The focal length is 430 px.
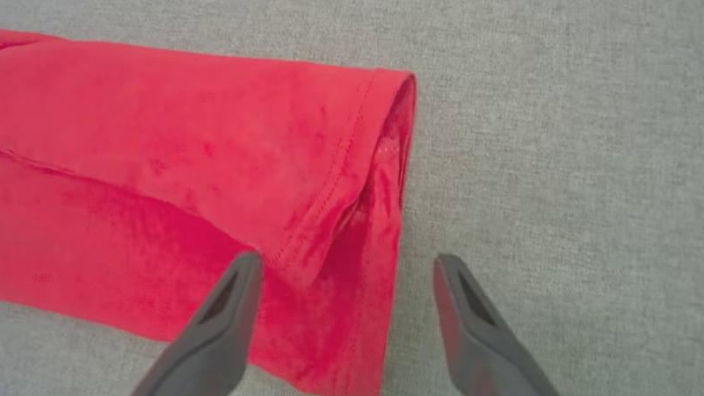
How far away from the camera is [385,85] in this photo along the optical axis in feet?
0.584

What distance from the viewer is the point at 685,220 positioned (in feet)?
0.563

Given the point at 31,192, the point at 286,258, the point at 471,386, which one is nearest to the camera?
the point at 471,386

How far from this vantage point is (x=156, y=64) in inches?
8.09

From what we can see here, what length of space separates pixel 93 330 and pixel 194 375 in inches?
6.20

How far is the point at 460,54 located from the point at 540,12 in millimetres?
44

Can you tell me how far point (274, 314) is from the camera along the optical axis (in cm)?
17.3

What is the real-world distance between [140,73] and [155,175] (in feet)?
0.183

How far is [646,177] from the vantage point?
0.585 feet

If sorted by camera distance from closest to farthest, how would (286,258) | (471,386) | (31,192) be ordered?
1. (471,386)
2. (286,258)
3. (31,192)

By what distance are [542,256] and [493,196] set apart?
3.0 cm

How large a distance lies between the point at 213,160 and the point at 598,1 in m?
0.194

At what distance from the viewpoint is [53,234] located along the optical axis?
0.199 metres

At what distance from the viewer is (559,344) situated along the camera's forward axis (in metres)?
0.166

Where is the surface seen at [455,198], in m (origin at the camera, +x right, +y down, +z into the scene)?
(0.044, 0.000, 0.185)

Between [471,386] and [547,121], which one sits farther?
[547,121]

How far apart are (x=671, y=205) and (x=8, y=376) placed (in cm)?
30.4

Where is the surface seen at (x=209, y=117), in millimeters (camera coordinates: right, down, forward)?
(-63, -36, 189)

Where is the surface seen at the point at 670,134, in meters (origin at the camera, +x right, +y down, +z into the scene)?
(0.133, -0.026, 0.182)

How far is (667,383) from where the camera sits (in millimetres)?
158

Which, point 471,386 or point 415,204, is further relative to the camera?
point 415,204

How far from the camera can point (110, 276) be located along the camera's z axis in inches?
7.61

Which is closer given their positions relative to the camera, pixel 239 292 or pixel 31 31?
pixel 239 292
